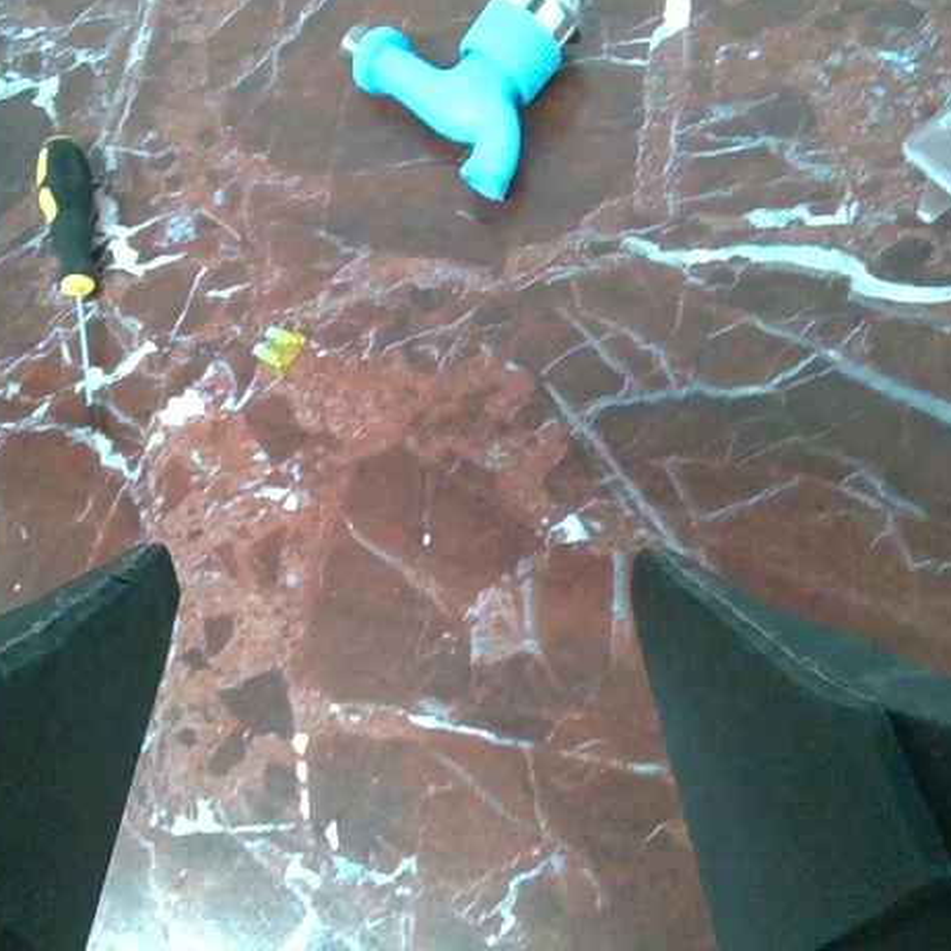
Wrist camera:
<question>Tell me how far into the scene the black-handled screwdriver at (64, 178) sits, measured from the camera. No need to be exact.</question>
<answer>Maybe 38 centimetres.</answer>
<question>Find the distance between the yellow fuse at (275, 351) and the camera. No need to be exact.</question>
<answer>Estimated at 34 centimetres.</answer>
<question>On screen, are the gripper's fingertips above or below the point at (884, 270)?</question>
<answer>In the picture, the gripper's fingertips are below the point at (884, 270).</answer>
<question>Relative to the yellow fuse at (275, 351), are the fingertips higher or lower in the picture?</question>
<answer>The fingertips are lower in the picture.</answer>
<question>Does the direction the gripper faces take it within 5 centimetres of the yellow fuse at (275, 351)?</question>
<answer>no</answer>
